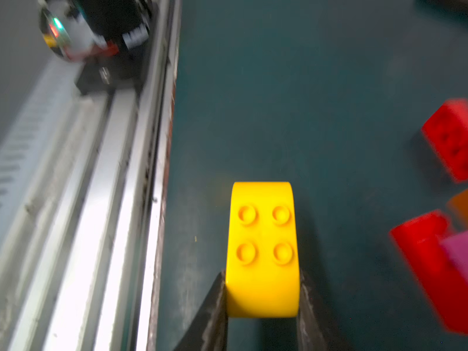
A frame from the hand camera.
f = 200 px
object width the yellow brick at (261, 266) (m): 0.031
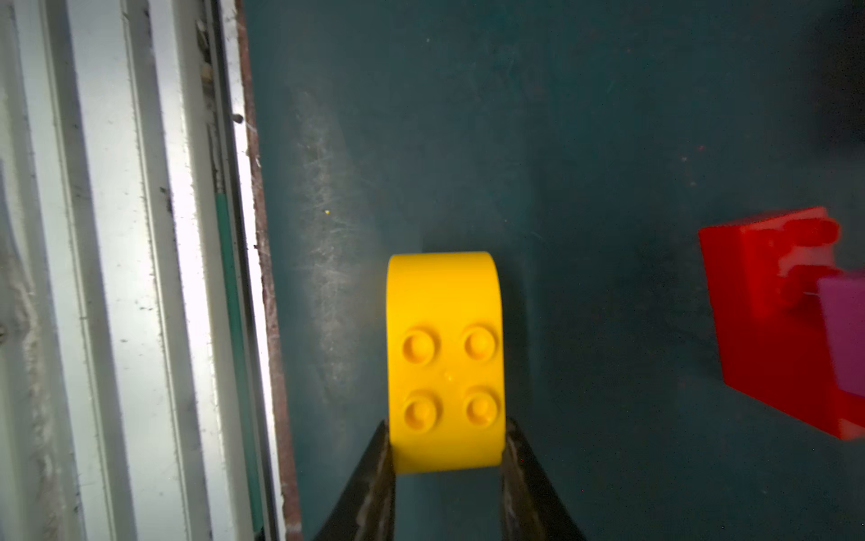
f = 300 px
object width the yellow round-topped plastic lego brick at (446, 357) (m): 0.032
